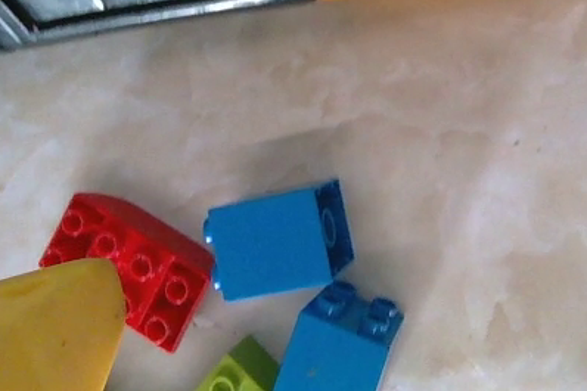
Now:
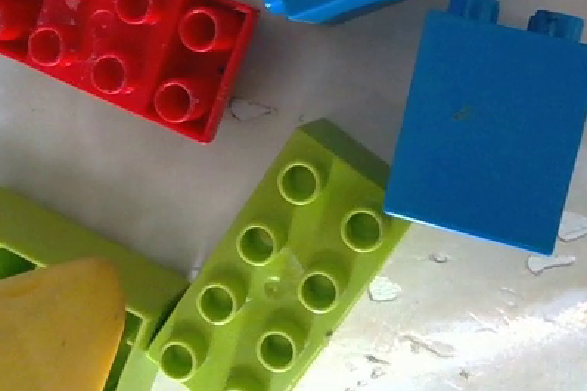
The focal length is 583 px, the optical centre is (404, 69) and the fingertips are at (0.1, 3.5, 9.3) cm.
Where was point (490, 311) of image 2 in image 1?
out of view
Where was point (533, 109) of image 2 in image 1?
[350, 377]
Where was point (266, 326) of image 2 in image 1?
out of view
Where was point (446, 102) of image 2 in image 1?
[304, 366]
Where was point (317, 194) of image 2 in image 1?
out of view
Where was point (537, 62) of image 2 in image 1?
[355, 351]
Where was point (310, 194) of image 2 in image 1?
out of view
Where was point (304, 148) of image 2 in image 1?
[228, 369]
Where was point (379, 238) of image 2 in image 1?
out of view
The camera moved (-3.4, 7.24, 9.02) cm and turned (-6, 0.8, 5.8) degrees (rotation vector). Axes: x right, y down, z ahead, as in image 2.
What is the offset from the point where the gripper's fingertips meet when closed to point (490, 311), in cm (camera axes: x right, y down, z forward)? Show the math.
Same point in image 1: out of view, so can't triangulate
Estimated depth ≈ 13.6 cm
Right of the camera = (x - centre x) * depth / focal length = (490 - 404) * 13.6 / 583 = 2.0 cm
Down from the camera = (y - centre y) * depth / focal length = (311 - 69) * 13.6 / 583 = 5.6 cm
From the fingertips = (right, down, depth) - fingertips = (2.0, 5.6, 13.6) - (0.1, 3.5, 9.3) = (1.9, 2.1, 4.3) cm
Between the fingers? no
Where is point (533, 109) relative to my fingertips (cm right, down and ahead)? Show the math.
Same point in image 1: (350, 377)
Lens distortion: small
With the camera's turn undone = (350, 377) rotated by (6, -0.8, -5.8) degrees = (372, 307)
Disparity in y = 307 - 109 = 198 px
Pixels from centre = 307 - 69 = 238 px
Depth = (focal length * move down - pixels from centre * move ahead) / disparity = (583 * 7.24 - 238 * 9.02) / 198 = (4220.92 - 2146.76) / 198 = 2074.16 / 198 = 10.5 cm
Right of the camera = (x - centre x) * depth / focal length = (533 - 404) * 10.5 / 583 = 2.3 cm
Down from the camera = (y - centre y) * depth / focal length = (109 - 69) * 10.5 / 583 = 0.7 cm
From the fingertips = (right, down, depth) - fingertips = (2.3, 0.7, 10.5) - (0.1, 3.5, 9.3) = (2.2, -2.8, 1.2) cm
Between the fingers? no
